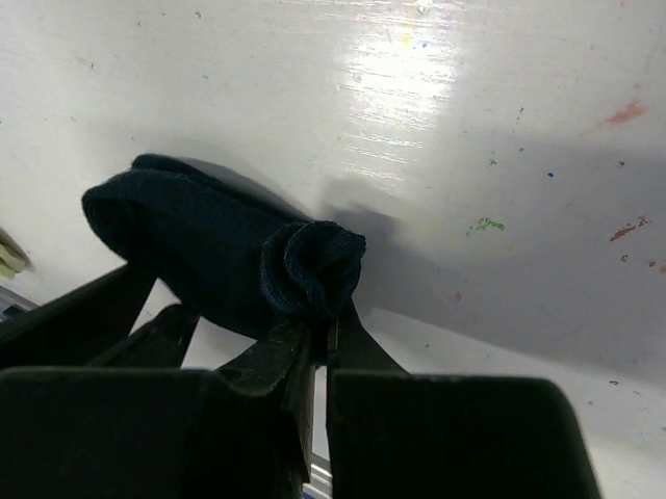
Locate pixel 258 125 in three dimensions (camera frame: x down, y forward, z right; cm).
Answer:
(-3.7, 12.5, -2.5)

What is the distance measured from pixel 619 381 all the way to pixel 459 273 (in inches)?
2.22

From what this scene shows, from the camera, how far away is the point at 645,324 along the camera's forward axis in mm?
105

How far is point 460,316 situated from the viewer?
0.440ft

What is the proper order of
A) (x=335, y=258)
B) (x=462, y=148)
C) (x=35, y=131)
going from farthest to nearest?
(x=35, y=131) → (x=335, y=258) → (x=462, y=148)

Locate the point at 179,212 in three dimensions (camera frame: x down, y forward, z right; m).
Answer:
(-0.012, 0.145, -0.057)

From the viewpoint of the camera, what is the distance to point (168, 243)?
0.166 m

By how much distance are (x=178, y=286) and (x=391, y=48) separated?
133 mm

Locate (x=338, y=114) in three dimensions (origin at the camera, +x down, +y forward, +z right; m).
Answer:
(-0.036, 0.110, -0.001)

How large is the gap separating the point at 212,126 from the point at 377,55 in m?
0.064

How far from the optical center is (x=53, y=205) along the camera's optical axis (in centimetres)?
22.8

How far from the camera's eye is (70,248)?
0.844ft

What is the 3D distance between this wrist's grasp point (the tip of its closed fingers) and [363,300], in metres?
0.014

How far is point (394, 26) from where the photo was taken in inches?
3.54

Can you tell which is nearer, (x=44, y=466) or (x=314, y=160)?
(x=44, y=466)

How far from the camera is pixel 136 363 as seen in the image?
0.473 ft

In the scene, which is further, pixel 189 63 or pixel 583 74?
pixel 189 63

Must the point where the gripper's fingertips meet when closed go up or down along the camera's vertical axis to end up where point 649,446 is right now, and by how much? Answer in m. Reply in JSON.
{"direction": "down", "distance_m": 0.045}

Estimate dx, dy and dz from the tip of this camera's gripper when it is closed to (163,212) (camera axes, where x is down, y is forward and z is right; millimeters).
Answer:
(-31, 4, -61)

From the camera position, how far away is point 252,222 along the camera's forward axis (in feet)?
0.458

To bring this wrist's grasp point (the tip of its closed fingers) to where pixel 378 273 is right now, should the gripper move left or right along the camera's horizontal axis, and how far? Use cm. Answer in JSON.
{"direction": "right", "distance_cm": 1.8}

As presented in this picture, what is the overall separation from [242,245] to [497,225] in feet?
0.276

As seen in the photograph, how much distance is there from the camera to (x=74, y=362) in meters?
0.169

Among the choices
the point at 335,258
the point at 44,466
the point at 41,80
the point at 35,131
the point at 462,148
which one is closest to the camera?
the point at 44,466

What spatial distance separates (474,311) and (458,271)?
0.053ft

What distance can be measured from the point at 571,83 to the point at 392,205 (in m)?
0.054
